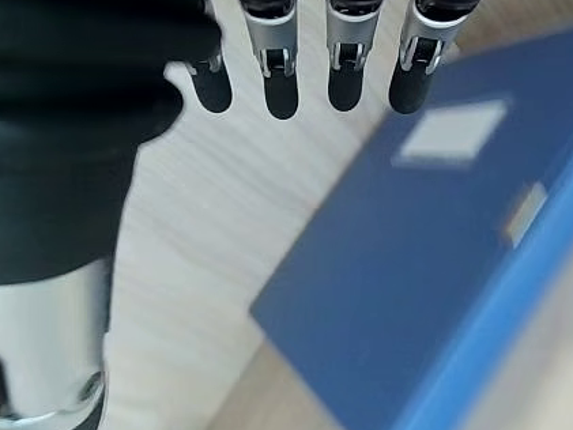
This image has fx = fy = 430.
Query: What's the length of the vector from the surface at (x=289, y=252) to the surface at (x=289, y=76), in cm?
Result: 29.8 cm
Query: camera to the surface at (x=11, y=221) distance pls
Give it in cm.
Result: 6.0 cm
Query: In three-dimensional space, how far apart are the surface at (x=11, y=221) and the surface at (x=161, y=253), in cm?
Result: 31.7 cm
